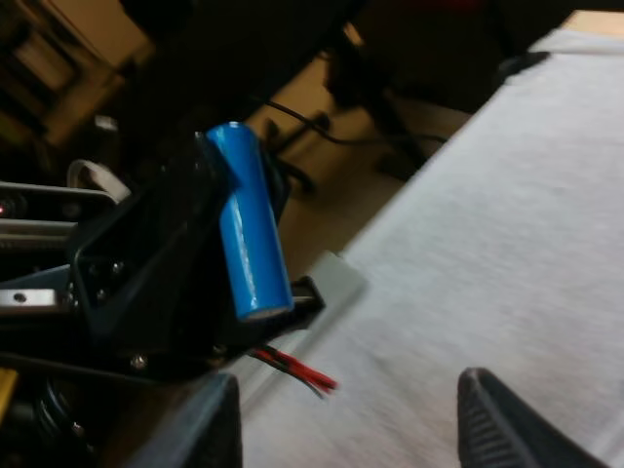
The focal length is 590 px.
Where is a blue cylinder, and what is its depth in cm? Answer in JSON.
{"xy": [256, 270], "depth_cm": 17.8}
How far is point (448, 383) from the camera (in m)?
0.526
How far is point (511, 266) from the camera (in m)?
0.566
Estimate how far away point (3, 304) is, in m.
0.200
